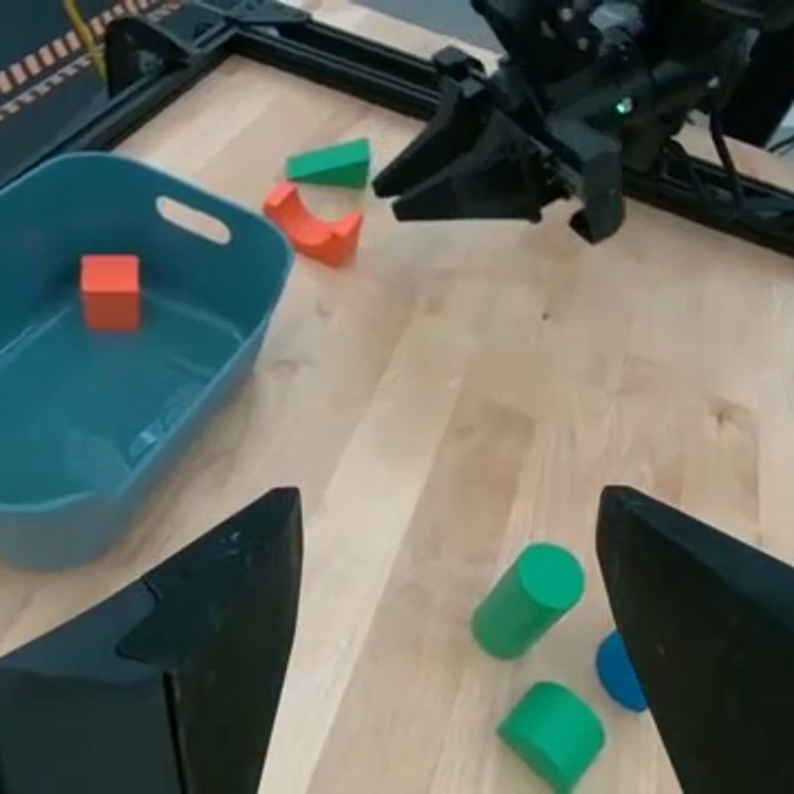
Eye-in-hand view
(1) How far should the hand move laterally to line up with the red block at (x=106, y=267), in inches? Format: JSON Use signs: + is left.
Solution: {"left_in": 6.4}
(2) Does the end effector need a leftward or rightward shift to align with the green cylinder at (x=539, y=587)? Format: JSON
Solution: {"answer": "right"}
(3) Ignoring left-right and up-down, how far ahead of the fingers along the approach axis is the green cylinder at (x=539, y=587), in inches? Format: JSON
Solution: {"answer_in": 5.9}
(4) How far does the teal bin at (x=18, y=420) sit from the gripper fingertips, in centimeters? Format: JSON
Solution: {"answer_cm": 31.3}
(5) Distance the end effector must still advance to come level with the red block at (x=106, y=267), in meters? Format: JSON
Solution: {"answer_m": 0.300}
